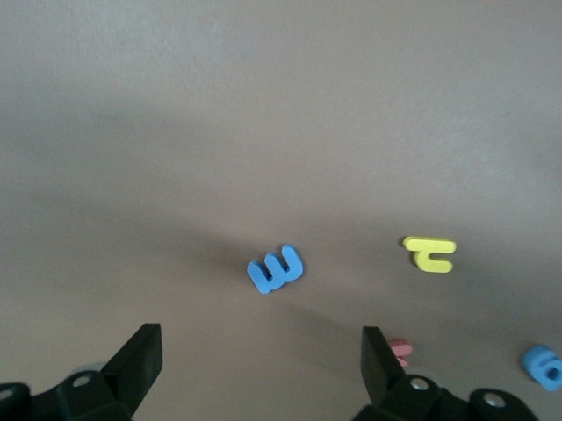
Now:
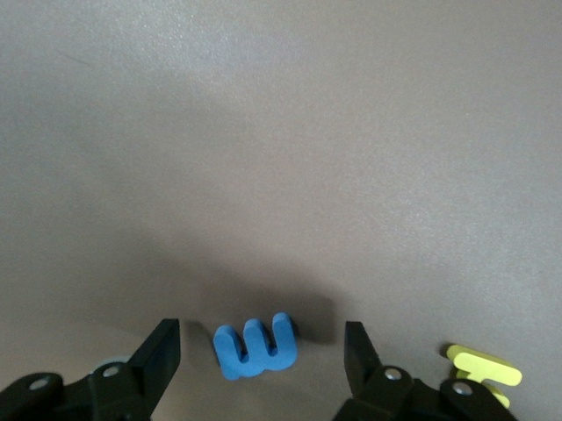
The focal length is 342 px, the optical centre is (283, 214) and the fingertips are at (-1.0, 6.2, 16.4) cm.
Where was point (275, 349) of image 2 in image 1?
[288, 268]
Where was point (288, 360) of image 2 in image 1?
[298, 272]
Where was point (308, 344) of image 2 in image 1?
[309, 258]
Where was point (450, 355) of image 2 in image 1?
[405, 243]
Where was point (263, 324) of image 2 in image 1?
[276, 254]
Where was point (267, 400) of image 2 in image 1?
[293, 302]
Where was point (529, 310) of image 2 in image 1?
[453, 200]
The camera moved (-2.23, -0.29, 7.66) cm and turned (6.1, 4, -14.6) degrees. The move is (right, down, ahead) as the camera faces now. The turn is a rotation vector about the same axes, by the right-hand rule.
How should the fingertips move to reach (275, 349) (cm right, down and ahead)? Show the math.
In image 1: (288, 268)
Lens distortion: small
Corrected for the turn = (288, 268) rotated by (-6.1, -4, 14.6) degrees = (245, 302)
Disparity in y = 302 − 349 = -47 px
Pixels from centre = 302 − 214 = 88 px
Depth = (focal length × move down − pixels from centre × move ahead) / disparity = (342 × (-0.29) − 88 × 7.66) / (-47) = (-99.18 − 674.08) / (-47) = -773.26 / (-47) = 16.5 cm
Right of the camera = (x − centre x) × depth / focal length = (275 − 283) × 16.5 / 342 = -0.4 cm
Down from the camera = (y − centre y) × depth / focal length = (349 − 214) × 16.5 / 342 = 6.5 cm
Offset = (right, down, depth) − fingertips = (-0.4, 6.5, 16.5) − (-1.0, 6.2, 16.4) = (0.6, 0.3, 0.1) cm
If I closed now, would that point be between the fingertips? yes
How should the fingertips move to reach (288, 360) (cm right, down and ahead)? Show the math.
In image 1: (298, 272)
Lens distortion: small
Corrected for the turn = (298, 272) rotated by (-6.1, -4, 14.6) degrees = (254, 309)
Disparity in y = 309 − 360 = -51 px
Pixels from centre = 309 − 214 = 95 px
Depth = (focal length × move down − pixels from centre × move ahead) / disparity = (342 × (-0.29) − 95 × 7.66) / (-51) = (-99.18 − 727.7) / (-51) = -826.88 / (-51) = 16.2 cm
Right of the camera = (x − centre x) × depth / focal length = (288 − 283) × 16.2 / 342 = 0.2 cm
Down from the camera = (y − centre y) × depth / focal length = (360 − 214) × 16.2 / 342 = 6.9 cm
Offset = (right, down, depth) − fingertips = (0.2, 6.9, 16.2) − (-1.0, 6.2, 16.4) = (1.2, 0.7, -0.2) cm
If I closed now, would that point be between the fingertips? yes
